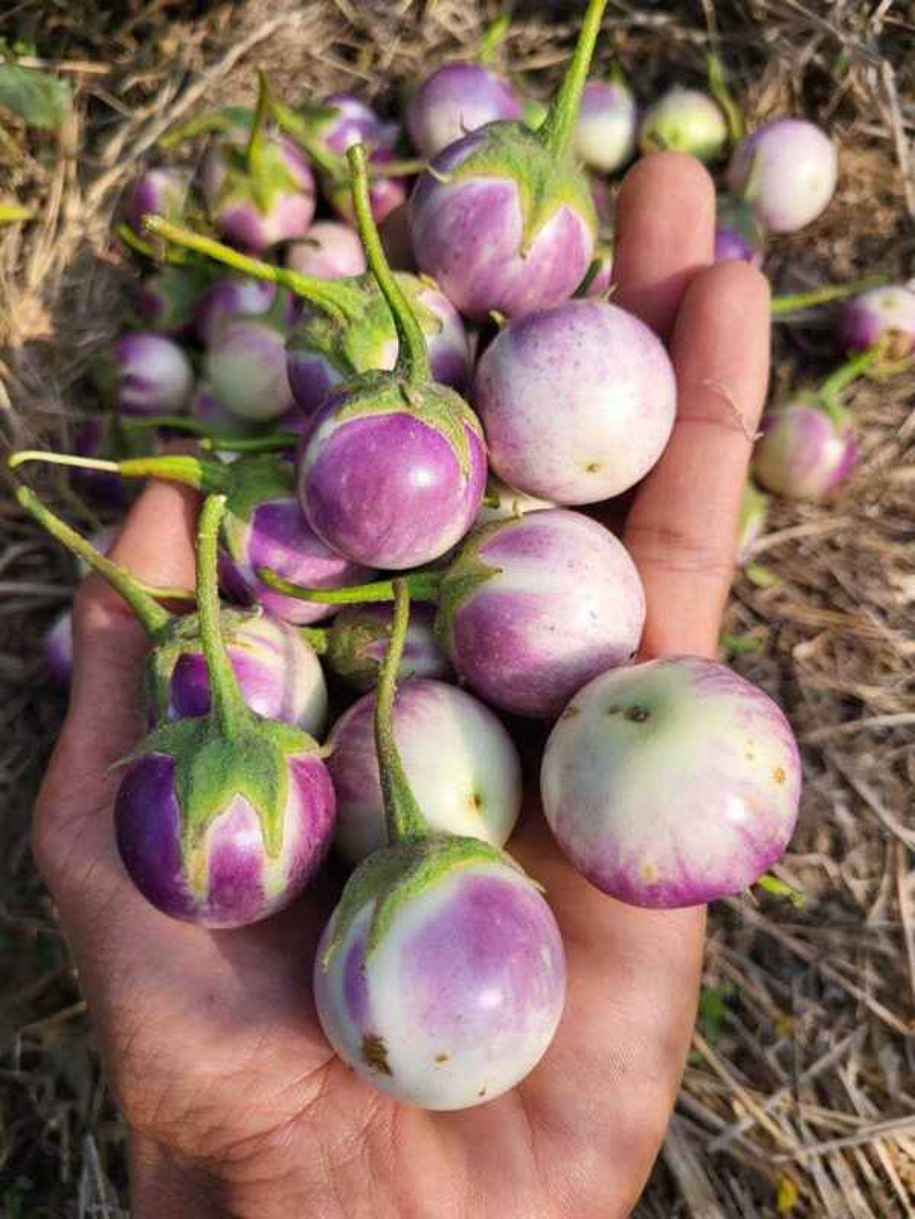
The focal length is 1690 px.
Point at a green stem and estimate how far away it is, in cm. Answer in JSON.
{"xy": [385, 741], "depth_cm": 27.5}
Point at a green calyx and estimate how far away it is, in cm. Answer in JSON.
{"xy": [404, 826], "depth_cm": 27.1}
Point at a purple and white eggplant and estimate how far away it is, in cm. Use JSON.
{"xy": [438, 951], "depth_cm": 25.6}
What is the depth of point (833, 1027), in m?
0.385
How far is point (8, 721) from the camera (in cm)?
40.8
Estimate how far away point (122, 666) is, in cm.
34.0
